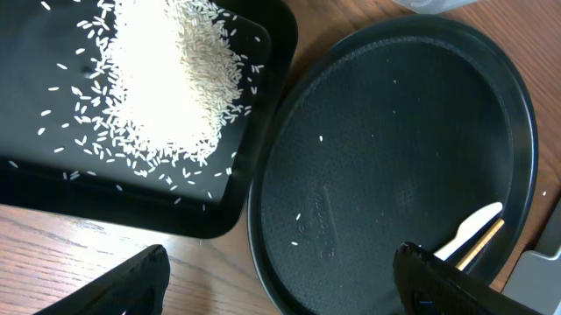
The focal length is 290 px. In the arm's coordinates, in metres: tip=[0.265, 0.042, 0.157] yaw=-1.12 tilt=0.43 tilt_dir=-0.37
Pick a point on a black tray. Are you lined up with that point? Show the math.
Black tray: at (41, 38)
Going straight down, the gripper lands at: (222, 165)
Gap right in the picture: about -0.122 m
Gap up in the picture: about 0.097 m
Picture right, in the arm's axes = (cos(yaw), sin(yaw)) = (cos(-1.12), sin(-1.12)) = (0.436, -0.900)
Picture up, in the arm's axes = (-sin(yaw), cos(yaw)) = (0.900, 0.436)
Move = gap right * picture right + gap up * picture up = -0.122 * (0.436, -0.900) + 0.097 * (0.900, 0.436) = (0.034, 0.152) m
Target = tip + move = (0.265, 0.042) + (0.034, 0.152) = (0.299, 0.194) m
Distance to move = sqrt(0.034^2 + 0.152^2) = 0.156 m
Lined up (within 0.02 m)? 0.156 >= 0.02, so no
